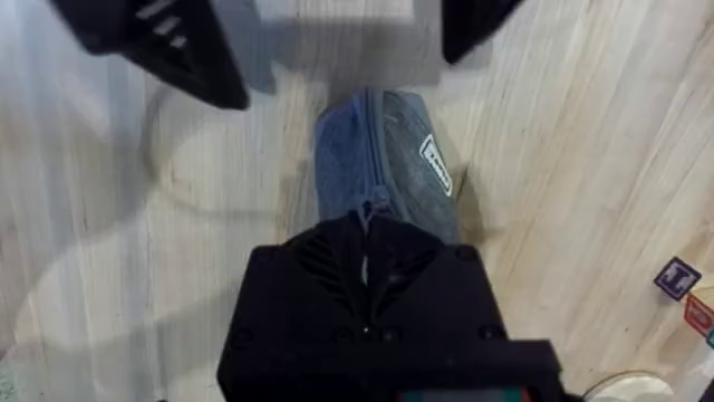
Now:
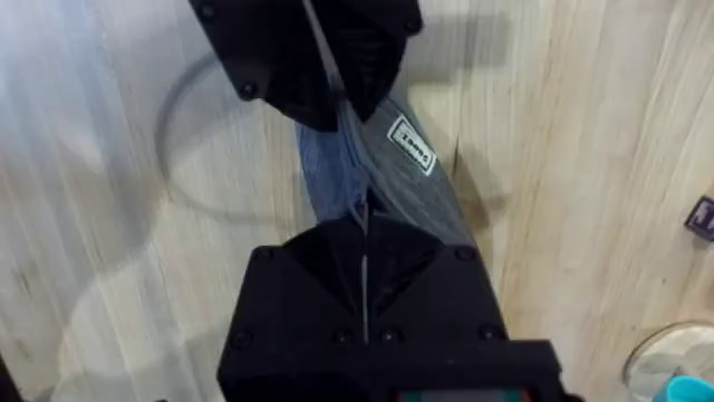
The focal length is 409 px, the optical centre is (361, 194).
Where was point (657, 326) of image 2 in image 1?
[612, 371]
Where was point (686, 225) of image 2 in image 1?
[655, 281]
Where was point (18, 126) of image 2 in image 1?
[26, 77]
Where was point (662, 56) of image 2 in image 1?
[663, 124]
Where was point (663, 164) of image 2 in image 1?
[646, 222]
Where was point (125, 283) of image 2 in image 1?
[107, 255]
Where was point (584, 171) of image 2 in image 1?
[575, 217]
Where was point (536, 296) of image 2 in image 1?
[509, 327]
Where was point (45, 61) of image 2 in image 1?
hidden
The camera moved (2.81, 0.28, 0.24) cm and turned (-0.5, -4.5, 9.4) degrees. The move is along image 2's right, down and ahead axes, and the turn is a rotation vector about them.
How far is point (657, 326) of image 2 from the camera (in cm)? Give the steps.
In image 1: (612, 371)
Lens distortion: small
Without the rotation = (612, 371) rotated by (0.5, 4.5, -9.4) degrees = (685, 328)
Disparity in x = 685 - 657 = 28 px
Pixels from centre = 685 - 361 = 324 px
Depth = (focal length · move right - pixels from centre · move ahead) / disparity = (409 · 2.81 - 324 · 0.24) / 28 = (1149.29 - 77.76) / 28 = 1071.53 / 28 = 38.3 cm
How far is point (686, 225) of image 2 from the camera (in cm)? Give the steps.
In image 1: (655, 281)
Lens distortion: small
Without the rotation = (655, 281) rotated by (0.5, 4.5, -9.4) degrees = (717, 228)
Disparity in x = 717 - 686 = 31 px
Pixels from centre = 717 - 361 = 356 px
Depth = (focal length · move right - pixels from centre · move ahead) / disparity = (409 · 2.81 - 356 · 0.24) / 31 = (1149.29 - 85.44) / 31 = 1063.85 / 31 = 34.3 cm
